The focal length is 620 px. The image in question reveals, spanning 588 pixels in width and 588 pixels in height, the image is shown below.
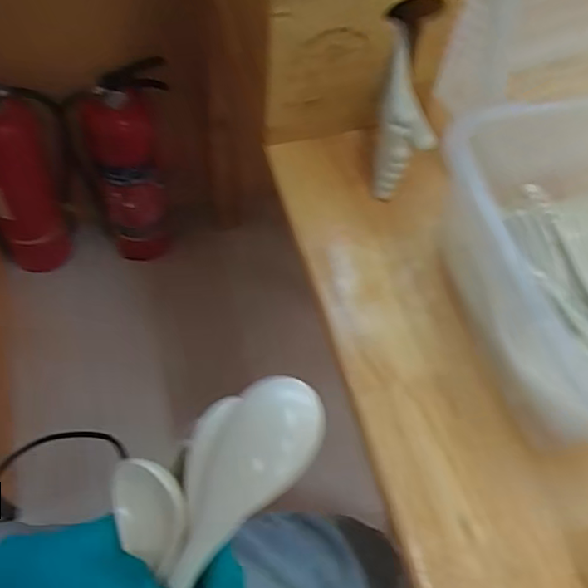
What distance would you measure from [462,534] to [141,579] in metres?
0.209

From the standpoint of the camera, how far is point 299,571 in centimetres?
46.9

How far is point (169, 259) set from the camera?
1.324m

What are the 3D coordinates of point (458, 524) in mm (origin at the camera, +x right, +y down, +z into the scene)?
(107, 150, 403)

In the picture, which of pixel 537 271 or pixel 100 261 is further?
pixel 100 261

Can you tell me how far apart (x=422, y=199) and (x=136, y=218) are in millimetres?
821

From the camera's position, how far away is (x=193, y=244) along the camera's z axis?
1321 mm

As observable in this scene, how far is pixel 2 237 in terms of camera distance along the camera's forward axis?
47.52 inches

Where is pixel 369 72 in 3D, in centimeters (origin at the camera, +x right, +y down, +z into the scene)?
(6.4, -18.7, 52.4)

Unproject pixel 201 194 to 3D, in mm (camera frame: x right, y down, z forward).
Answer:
(-169, -181, 1131)

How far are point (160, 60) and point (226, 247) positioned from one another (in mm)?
415

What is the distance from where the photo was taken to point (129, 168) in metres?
1.111

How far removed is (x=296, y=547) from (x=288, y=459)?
23.8 centimetres

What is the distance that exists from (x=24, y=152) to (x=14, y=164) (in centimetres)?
2.8

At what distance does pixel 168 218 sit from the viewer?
120.9cm

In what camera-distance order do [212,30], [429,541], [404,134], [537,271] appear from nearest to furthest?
[429,541], [537,271], [404,134], [212,30]

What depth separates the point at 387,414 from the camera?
0.435m

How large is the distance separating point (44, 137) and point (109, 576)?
0.911 metres

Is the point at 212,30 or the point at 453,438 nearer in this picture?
the point at 453,438

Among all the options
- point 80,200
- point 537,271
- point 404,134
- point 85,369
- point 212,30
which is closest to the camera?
point 537,271

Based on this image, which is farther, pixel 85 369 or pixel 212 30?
pixel 85 369

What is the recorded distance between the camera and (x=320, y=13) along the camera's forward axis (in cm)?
46.0

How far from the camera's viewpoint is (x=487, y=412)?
446 millimetres
